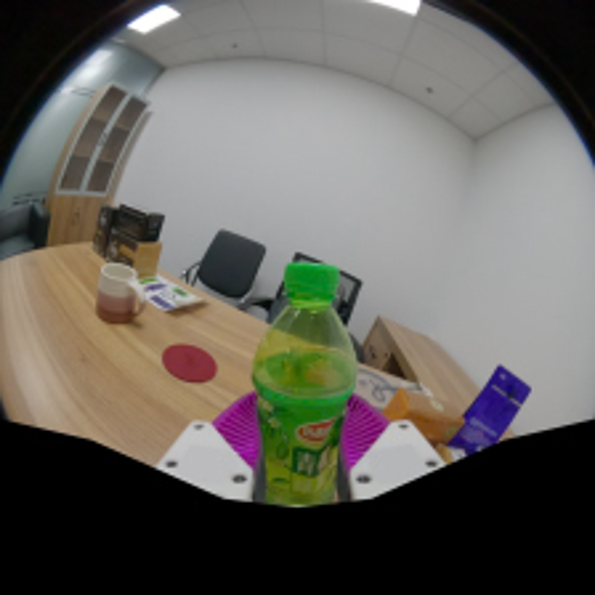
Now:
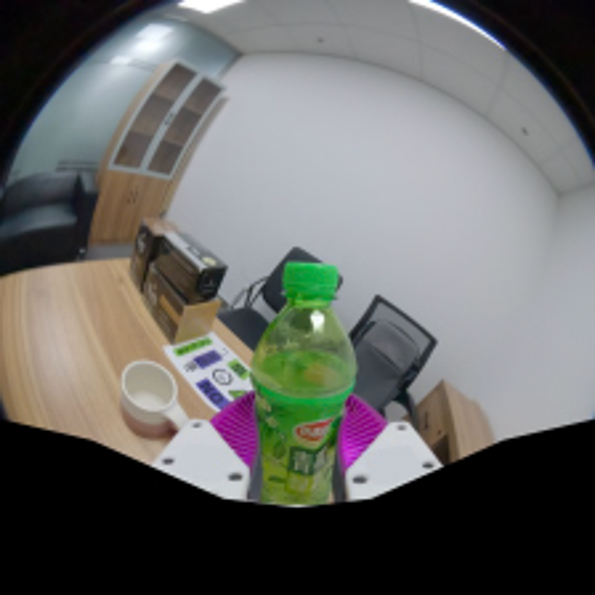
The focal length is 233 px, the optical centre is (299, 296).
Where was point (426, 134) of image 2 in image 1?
[328, 112]
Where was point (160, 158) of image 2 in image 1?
[96, 177]
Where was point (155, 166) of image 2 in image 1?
[92, 185]
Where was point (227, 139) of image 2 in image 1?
[152, 149]
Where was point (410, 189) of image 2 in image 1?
[316, 162]
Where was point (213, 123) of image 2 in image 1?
[140, 137]
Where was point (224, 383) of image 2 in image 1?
[169, 298]
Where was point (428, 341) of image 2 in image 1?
[354, 283]
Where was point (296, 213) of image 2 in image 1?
[218, 202]
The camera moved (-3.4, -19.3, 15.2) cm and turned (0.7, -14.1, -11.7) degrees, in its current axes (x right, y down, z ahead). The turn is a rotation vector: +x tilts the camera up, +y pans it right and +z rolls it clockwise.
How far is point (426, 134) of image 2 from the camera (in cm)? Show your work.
Same point in image 1: (328, 112)
Lens distortion: too large to triangulate
Depth ≈ 108.0 cm
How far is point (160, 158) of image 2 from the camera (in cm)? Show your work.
Same point in image 1: (96, 177)
Lens distortion: too large to triangulate
Depth ≈ 157.0 cm
